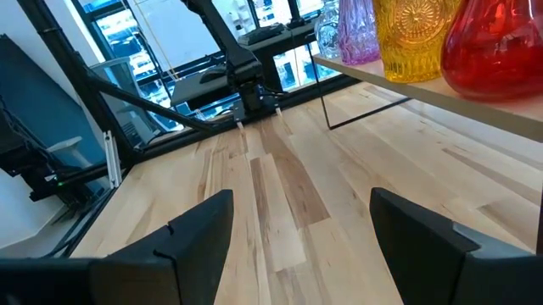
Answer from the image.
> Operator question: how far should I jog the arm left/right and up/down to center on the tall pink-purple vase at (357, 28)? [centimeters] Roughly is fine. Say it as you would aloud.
eight centimetres to the right, eight centimetres up
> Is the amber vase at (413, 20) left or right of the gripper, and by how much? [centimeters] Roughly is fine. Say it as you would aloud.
nine centimetres to the right
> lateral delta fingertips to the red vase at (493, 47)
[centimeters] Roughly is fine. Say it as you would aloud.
ten centimetres to the right
